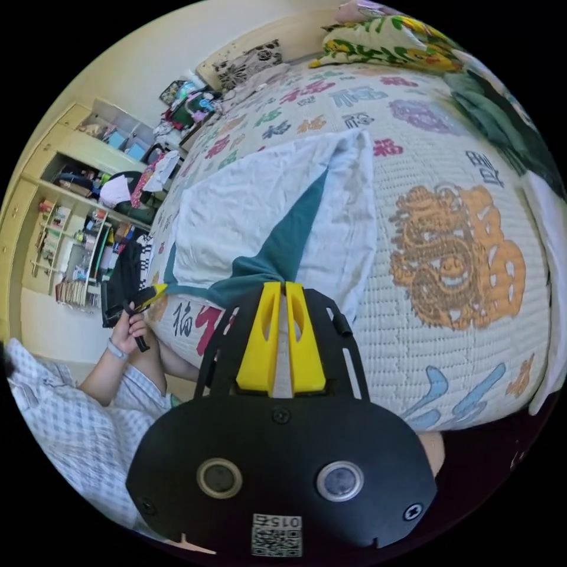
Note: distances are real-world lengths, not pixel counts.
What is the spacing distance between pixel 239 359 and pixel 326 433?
0.05m

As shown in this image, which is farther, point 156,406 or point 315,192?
point 156,406

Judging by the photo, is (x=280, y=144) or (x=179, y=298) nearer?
(x=280, y=144)

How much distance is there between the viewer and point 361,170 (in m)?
0.18

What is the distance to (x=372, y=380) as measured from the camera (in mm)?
131

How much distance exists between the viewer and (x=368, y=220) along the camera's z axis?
16.9 centimetres

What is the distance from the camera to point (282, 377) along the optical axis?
182 millimetres

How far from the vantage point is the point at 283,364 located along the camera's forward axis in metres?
0.18

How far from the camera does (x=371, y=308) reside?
15.1cm

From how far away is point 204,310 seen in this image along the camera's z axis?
0.29 m

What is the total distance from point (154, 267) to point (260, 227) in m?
0.52

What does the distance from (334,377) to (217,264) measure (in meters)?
0.27

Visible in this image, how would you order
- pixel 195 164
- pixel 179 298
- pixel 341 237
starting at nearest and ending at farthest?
pixel 341 237
pixel 179 298
pixel 195 164

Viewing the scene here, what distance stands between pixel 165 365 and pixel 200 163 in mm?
793

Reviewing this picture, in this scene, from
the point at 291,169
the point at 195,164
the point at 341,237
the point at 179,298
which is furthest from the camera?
the point at 195,164

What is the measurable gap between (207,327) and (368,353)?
0.25 metres

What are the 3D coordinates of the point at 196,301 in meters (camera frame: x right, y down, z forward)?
(-0.168, 0.029, 0.302)

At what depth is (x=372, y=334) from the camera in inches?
5.69

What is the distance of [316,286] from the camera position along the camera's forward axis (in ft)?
0.61

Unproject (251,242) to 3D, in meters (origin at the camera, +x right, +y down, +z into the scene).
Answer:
(-0.047, -0.068, 0.247)

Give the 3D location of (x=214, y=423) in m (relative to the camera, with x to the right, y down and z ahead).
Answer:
(-0.022, 0.044, 0.040)

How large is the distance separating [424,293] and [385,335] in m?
0.06

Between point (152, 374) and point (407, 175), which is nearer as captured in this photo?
point (407, 175)
